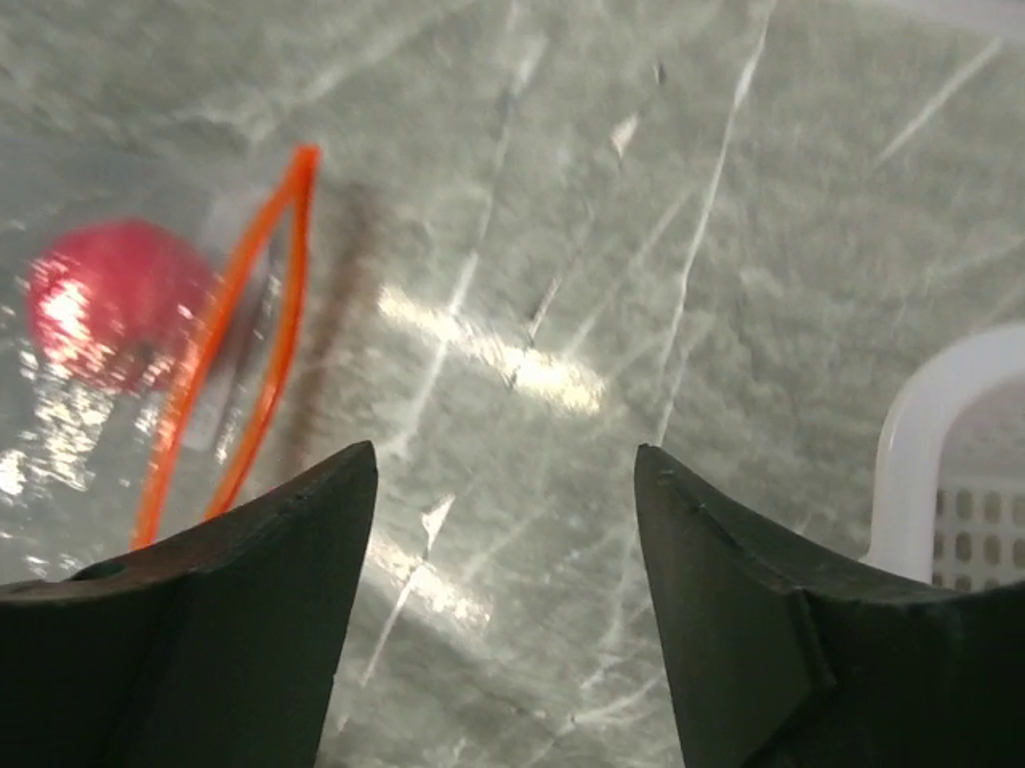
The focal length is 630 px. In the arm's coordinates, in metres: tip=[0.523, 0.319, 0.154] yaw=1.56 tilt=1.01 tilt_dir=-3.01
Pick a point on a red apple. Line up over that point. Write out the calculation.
Red apple: at (119, 288)
Where the gripper would land: (585, 458)
Offset right in the image ≈ -0.184 m
Offset up in the image ≈ 0.069 m
Image right, in the arm's axes = (cos(yaw), sin(yaw)) = (cos(1.56), sin(1.56)) = (0.011, 1.000)
Image up, in the arm's axes = (-sin(yaw), cos(yaw)) = (-1.000, 0.011)
Move = offset right × image right + offset up × image up = -0.184 × (0.011, 1.000) + 0.069 × (-1.000, 0.011) = (-0.071, -0.183) m
Target = tip + move = (0.523, 0.319) + (-0.071, -0.183) = (0.452, 0.136) m
Length of the move = √((-0.071)² + (-0.183)²) = 0.196 m
Lined up already (within 0.02 m)? 0.196 ≥ 0.02, so no
